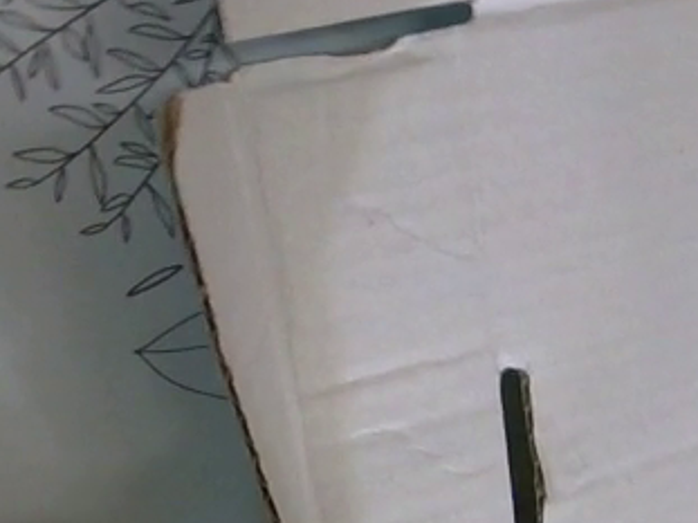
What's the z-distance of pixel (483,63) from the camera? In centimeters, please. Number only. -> 12
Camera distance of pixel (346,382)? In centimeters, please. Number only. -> 12
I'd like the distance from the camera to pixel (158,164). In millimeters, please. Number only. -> 112
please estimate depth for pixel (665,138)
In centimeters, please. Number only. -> 14
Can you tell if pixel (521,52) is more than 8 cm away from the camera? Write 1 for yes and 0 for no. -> 1
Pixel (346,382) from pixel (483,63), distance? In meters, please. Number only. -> 0.05
